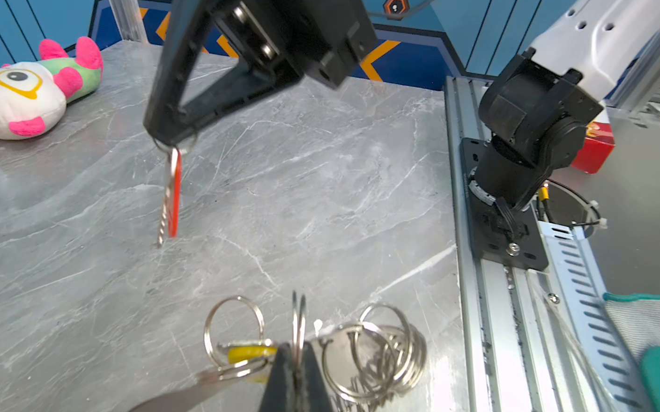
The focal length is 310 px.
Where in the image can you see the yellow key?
(251, 351)

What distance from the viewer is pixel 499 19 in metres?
0.559

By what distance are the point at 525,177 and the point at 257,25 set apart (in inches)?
12.85

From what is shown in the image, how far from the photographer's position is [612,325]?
0.319 metres

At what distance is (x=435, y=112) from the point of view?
0.541 meters

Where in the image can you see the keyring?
[261,322]

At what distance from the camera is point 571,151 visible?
0.315m

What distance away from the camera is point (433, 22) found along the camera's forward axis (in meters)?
0.579

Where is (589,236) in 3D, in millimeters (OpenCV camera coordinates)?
(284, 29, 387)

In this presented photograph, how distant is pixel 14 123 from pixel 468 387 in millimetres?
562

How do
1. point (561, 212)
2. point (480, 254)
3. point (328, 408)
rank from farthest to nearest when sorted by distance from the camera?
point (561, 212)
point (480, 254)
point (328, 408)

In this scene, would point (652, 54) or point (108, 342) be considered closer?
point (108, 342)

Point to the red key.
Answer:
(172, 192)

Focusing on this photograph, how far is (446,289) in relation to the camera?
0.323 metres

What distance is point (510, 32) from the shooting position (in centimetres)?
57.0

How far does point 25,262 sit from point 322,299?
0.293m

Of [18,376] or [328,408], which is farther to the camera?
[18,376]

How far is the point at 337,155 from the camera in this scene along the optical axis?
0.441 m

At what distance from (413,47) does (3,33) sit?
0.732 metres

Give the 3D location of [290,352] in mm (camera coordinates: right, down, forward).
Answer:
(-11, 37, 89)
